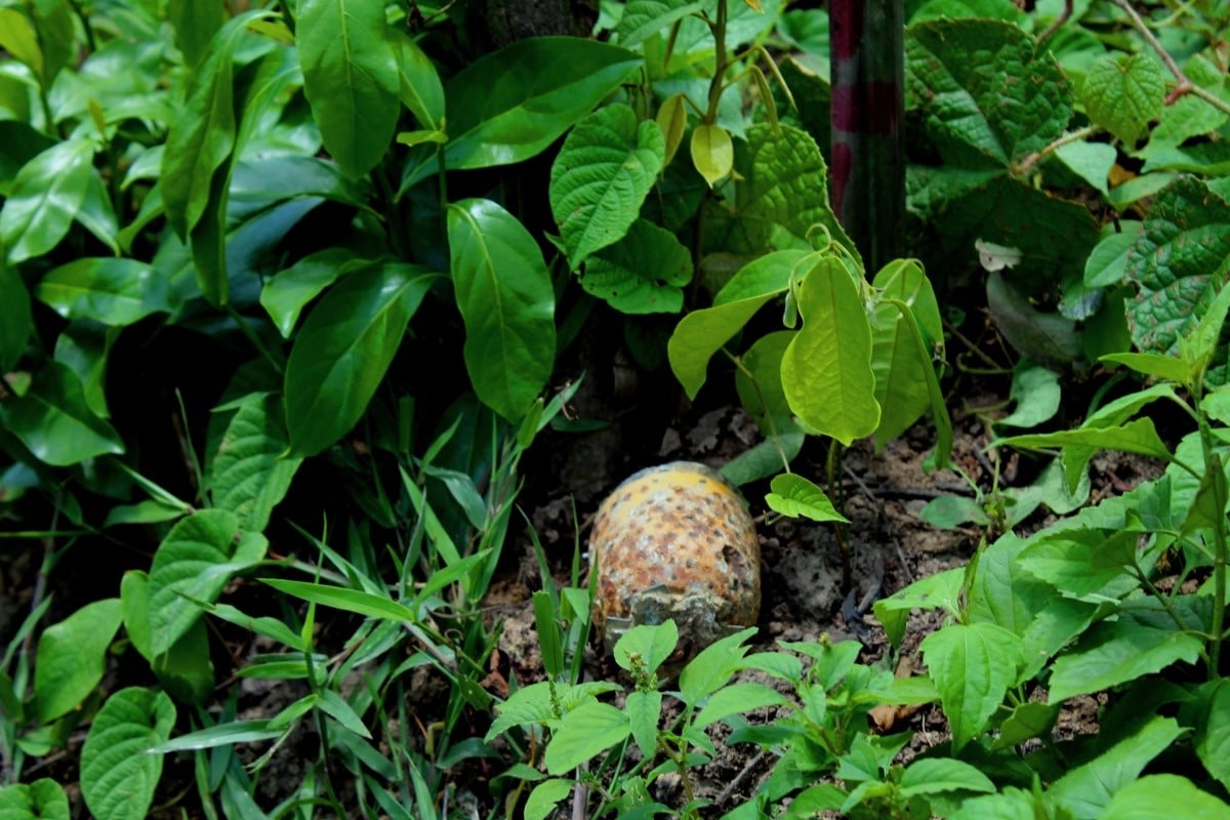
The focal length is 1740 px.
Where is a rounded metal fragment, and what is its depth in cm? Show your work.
Pixel: (675, 555)
Opposite edges: (653, 468), (697, 651)
Size in pixels = √((697 − 653)² + (651 − 468)²) = 188 px
Actual size ≈ 7.5 cm
Depth = focal length × actual size ÷ size in pixels = 1740 × 7.5 ÷ 188 = 69.4 cm
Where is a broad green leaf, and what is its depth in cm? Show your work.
Pixel: (523, 100)
Opposite edges: (402, 179), (626, 49)
Size in pixels = √((626 − 402)² + (179 − 49)²) = 259 px
Actual size ≈ 11.6 cm
Depth = focal length × actual size ÷ size in pixels = 1740 × 11.6 ÷ 259 = 77.9 cm
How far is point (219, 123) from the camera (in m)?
0.773
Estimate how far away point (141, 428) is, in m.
0.882
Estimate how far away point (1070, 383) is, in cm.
77.4
